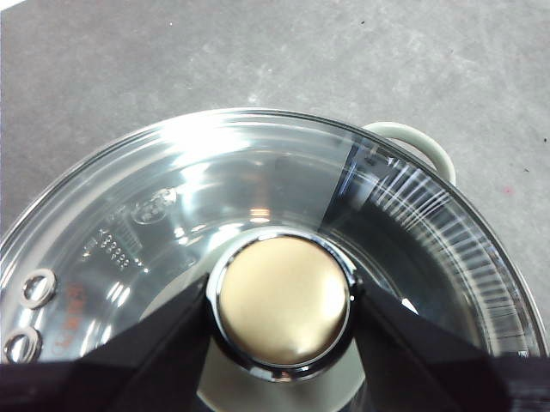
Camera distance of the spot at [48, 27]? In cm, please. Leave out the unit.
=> 43.0
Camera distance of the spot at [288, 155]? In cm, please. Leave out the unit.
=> 22.9
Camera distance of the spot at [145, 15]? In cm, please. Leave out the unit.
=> 45.2
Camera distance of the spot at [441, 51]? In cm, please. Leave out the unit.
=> 46.6
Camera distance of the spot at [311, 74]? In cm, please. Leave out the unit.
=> 43.1
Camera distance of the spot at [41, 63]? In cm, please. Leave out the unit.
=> 40.5
